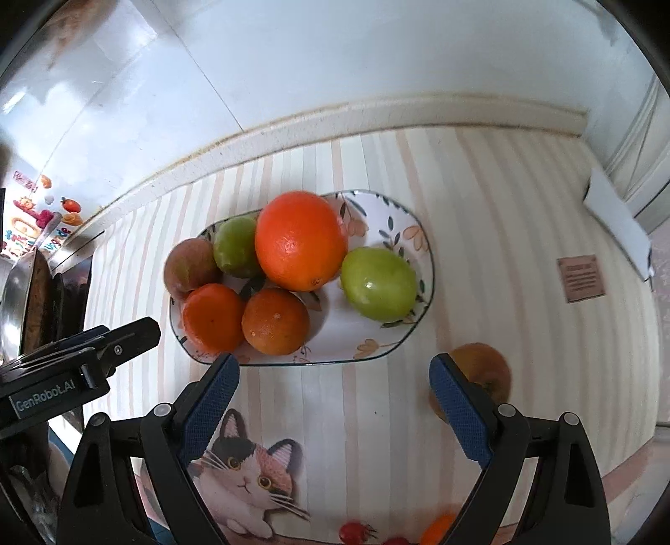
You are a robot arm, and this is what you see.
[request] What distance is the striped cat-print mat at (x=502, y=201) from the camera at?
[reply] Somewhere near 22.8 centimetres.
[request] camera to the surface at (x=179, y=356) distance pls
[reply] It's roughly 26.3 centimetres from the lens.
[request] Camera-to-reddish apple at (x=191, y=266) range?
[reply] 21.6 centimetres, roughly.
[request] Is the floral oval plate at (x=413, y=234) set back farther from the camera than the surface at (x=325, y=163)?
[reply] no
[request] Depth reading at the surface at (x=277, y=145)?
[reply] That's 31.2 centimetres.
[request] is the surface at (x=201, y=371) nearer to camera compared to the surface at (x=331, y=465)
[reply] no
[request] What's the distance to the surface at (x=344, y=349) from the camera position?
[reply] It's 20.5 centimetres away.
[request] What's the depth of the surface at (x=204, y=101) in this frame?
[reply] Approximately 23.1 centimetres.
